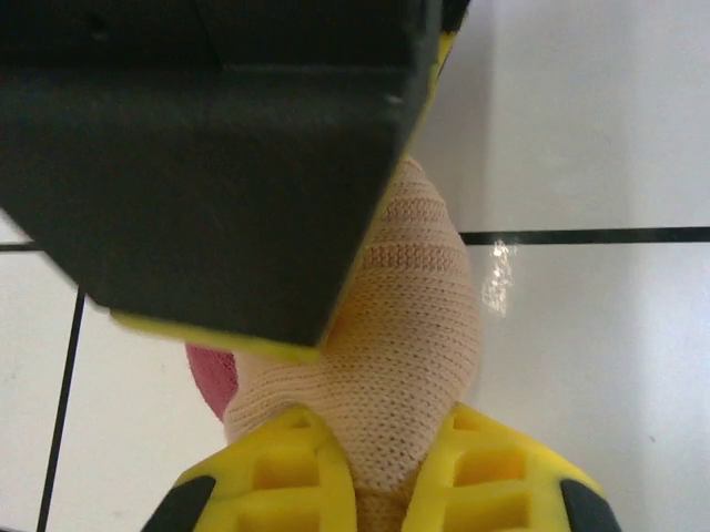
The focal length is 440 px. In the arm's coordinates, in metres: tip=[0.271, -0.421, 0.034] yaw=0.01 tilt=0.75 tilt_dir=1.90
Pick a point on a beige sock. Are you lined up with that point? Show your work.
Beige sock: pixel (411, 321)
Where the gripper would land if lowered straight down: (386, 418)
Gap right in the picture ≈ 0.014 m
Gap up in the picture ≈ 0.021 m
Picture right, in the arm's axes = (cos(yaw), sin(yaw)) = (cos(0.01), sin(0.01)) = (1.000, 0.010)
Picture up, in the arm's axes = (-sin(yaw), cos(yaw)) = (-0.010, 1.000)
Move = gap right * picture right + gap up * picture up = 0.014 * (1.000, 0.010) + 0.021 * (-0.010, 1.000) = (0.014, 0.021) m
Target = tip + move = (0.271, -0.421) + (0.014, 0.021) = (0.285, -0.400) m
Length of the move = sqrt(0.014^2 + 0.021^2) = 0.025 m
Lined up (within 0.02 m)? 0.025 >= 0.02, so no
